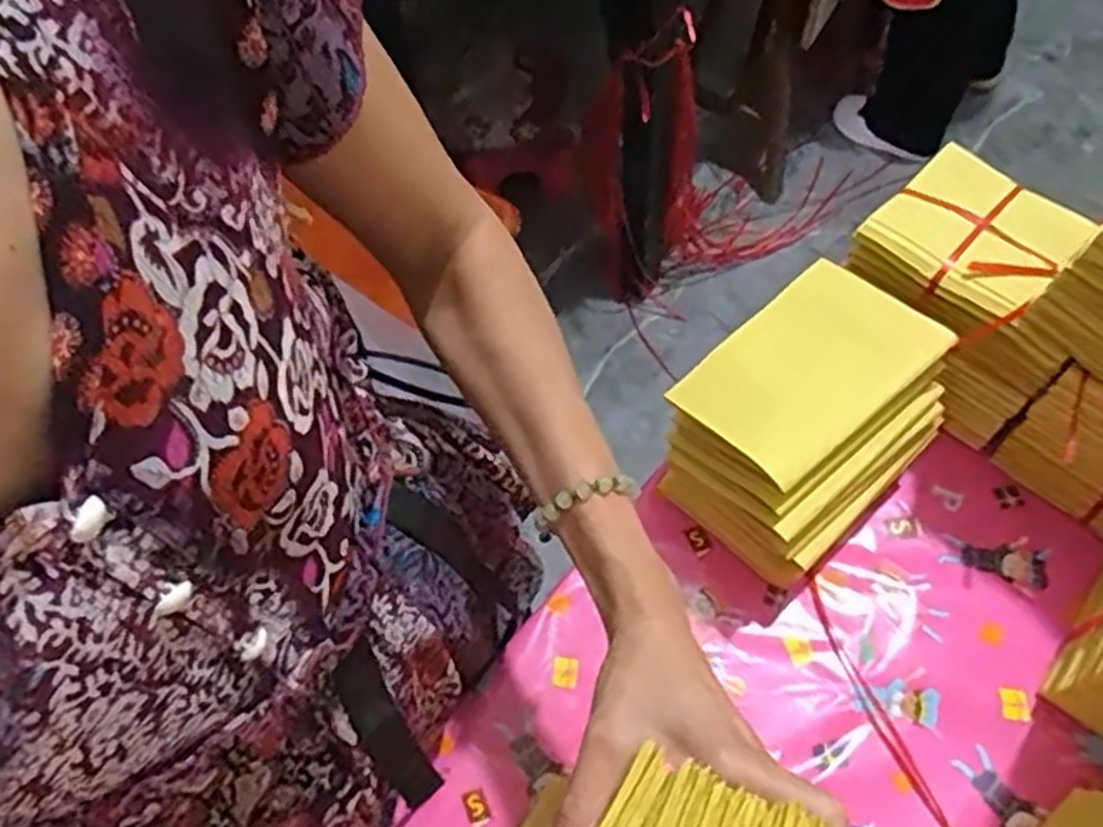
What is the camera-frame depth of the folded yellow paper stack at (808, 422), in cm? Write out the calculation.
Edges: (903, 304), (698, 526)
Actual size parallel to the image plane ≈ 21.8 cm
Size in the image = √((903 - 698)² + (526 - 304)²) = 302 px
Focal length ≈ 840 px
Distance from the camera = focal length · actual size / size in the image = 840 · 21.8 / 302 = 60.6 cm
